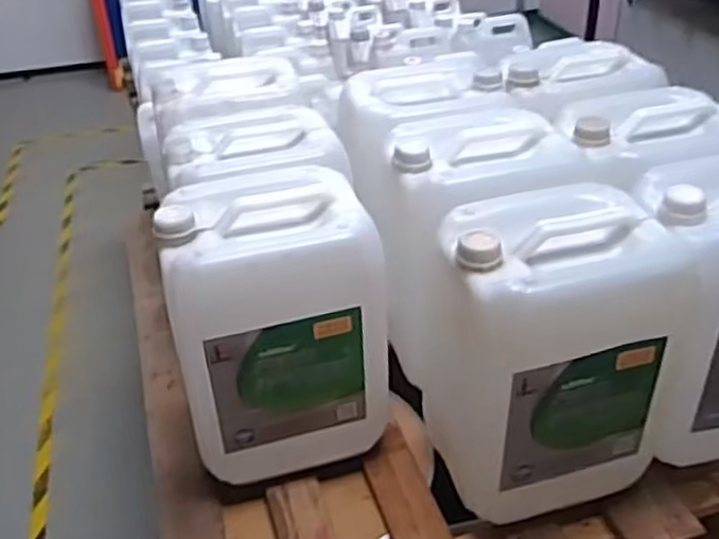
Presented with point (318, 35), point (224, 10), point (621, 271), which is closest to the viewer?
point (621, 271)

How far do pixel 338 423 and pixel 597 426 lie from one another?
0.34 meters

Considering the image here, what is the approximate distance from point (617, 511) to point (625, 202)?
0.42m

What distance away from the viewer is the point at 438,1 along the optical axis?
2.31 metres

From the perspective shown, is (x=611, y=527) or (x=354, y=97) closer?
(x=611, y=527)

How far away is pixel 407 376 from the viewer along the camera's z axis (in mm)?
1239

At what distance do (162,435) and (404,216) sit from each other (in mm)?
506

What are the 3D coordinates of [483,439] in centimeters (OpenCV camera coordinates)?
(15.6, 21.4, 95.8)

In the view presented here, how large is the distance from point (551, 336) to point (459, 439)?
0.20m

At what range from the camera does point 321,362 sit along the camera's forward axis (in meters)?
0.98

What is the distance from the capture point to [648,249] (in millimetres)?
912

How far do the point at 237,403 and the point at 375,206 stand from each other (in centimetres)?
44.6

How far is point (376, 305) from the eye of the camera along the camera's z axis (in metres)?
1.00

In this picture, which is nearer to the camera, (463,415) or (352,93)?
(463,415)

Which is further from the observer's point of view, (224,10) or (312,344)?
(224,10)

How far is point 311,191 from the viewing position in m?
0.97

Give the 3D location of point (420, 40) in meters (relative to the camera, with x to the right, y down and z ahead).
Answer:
(0.168, -0.631, 2.098)

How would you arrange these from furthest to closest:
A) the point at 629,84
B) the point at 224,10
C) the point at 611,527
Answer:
the point at 224,10 > the point at 629,84 > the point at 611,527

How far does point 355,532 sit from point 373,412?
0.543 ft

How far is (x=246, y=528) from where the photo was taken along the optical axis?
1.05 meters

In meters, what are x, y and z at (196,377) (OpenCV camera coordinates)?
(-0.204, 0.135, 0.951)

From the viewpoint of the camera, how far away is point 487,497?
1005 millimetres

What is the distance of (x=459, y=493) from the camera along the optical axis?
1.05 metres
